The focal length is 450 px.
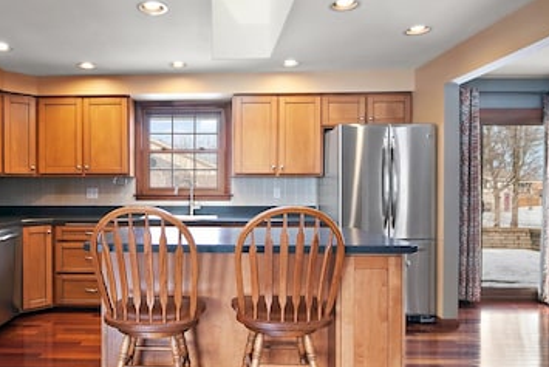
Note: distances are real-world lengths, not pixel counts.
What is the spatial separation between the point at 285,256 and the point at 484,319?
3238 mm

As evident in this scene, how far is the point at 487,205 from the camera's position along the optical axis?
208 inches

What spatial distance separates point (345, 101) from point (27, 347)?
12.0 feet

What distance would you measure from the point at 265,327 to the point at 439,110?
310 centimetres

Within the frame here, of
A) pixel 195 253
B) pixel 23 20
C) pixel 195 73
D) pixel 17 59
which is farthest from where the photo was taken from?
pixel 195 73

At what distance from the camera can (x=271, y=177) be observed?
4846 mm

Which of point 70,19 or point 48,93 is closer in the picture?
point 70,19

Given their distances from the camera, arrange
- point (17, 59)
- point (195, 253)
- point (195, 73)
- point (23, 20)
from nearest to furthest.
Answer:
point (195, 253) → point (23, 20) → point (17, 59) → point (195, 73)

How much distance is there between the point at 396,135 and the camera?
4.30m

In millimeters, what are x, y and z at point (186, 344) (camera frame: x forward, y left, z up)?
(2176, 443, -800)

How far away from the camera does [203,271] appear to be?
7.63 ft

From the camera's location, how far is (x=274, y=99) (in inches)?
186

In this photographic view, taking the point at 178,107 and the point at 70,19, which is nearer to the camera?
the point at 70,19

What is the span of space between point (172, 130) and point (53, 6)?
7.45 ft

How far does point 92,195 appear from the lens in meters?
4.71

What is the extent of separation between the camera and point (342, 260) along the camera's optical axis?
200 centimetres

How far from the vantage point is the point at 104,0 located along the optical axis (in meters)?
2.79

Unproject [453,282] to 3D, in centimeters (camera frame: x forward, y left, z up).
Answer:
(426, -152, -88)

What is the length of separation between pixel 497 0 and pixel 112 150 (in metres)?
3.37

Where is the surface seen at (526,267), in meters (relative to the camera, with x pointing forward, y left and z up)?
(5.34, -2.62, -0.91)

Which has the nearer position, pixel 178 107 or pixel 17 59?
pixel 17 59

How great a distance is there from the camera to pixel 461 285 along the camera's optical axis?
198 inches

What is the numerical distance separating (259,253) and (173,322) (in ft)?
1.95
